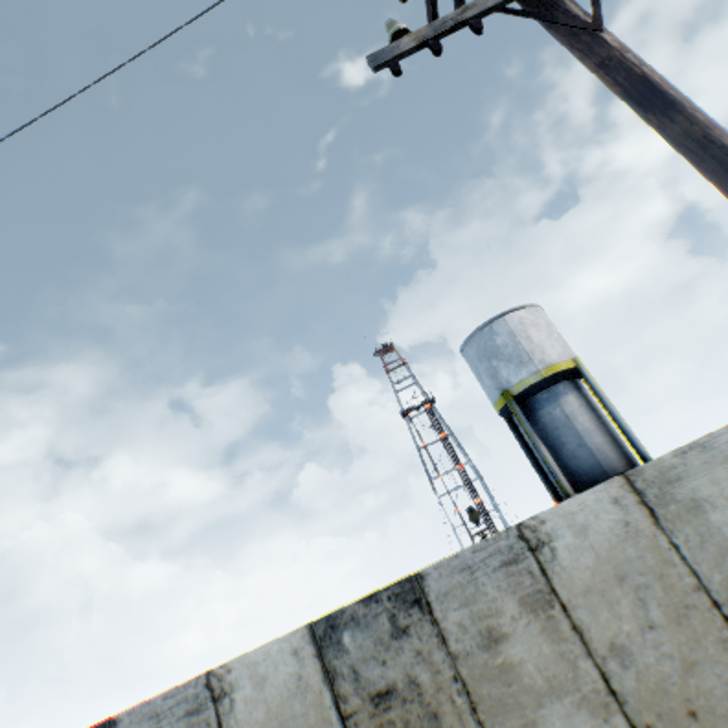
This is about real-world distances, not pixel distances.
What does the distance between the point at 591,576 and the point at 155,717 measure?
4.78 meters

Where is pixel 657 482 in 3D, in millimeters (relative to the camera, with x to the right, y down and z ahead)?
(2948, 1133, 6636)

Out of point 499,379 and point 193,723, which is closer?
point 193,723

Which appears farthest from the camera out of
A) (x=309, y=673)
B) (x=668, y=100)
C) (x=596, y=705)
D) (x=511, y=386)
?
(x=511, y=386)

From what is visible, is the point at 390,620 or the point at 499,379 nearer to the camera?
the point at 390,620

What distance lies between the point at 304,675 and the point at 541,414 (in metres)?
20.1

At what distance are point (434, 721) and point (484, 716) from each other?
470 millimetres

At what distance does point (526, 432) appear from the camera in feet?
81.6

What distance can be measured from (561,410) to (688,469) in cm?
1872

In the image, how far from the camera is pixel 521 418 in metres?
25.0

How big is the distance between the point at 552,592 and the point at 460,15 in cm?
544

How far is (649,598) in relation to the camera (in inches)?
249

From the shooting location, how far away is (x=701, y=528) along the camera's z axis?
21.1ft

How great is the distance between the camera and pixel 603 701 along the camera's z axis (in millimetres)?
6135

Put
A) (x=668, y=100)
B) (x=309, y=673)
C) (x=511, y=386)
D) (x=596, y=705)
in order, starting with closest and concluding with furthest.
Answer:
(x=668, y=100) < (x=596, y=705) < (x=309, y=673) < (x=511, y=386)

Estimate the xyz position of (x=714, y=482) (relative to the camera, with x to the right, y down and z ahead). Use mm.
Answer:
(3451, 1104, 6553)

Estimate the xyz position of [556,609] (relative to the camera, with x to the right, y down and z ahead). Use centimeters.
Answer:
(182, 232, 642)

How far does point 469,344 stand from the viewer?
88.1 feet

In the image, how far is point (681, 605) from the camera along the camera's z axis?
6.27 metres

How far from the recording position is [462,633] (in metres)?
6.49

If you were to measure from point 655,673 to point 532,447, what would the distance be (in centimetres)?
2036

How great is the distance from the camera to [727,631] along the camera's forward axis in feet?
20.2

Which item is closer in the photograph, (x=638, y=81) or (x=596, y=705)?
(x=638, y=81)
